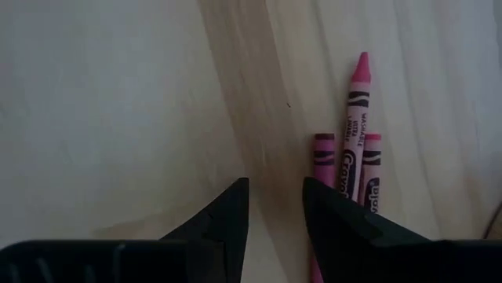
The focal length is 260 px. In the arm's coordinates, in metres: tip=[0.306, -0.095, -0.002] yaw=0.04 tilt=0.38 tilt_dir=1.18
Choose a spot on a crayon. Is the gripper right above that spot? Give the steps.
Crayon: pixel (358, 102)
Going straight down, the gripper lands at: (275, 184)
Offset right in the image ≈ 0.037 m
Offset up in the image ≈ 0.037 m
Image right, in the arm's axes = (cos(yaw), sin(yaw)) = (cos(0.04), sin(0.04)) = (0.999, 0.040)
Image up, in the arm's axes = (-sin(yaw), cos(yaw)) = (-0.040, 0.999)
Move = offset right * image right + offset up * image up = 0.037 * (0.999, 0.040) + 0.037 * (-0.040, 0.999) = (0.035, 0.038) m
New position = tip + move = (0.306, -0.095) + (0.035, 0.038) = (0.341, -0.057) m
Length of the move = sqrt(0.035^2 + 0.038^2) = 0.052 m
Lined up (within 0.02 m)? 0.052 >= 0.02, so no
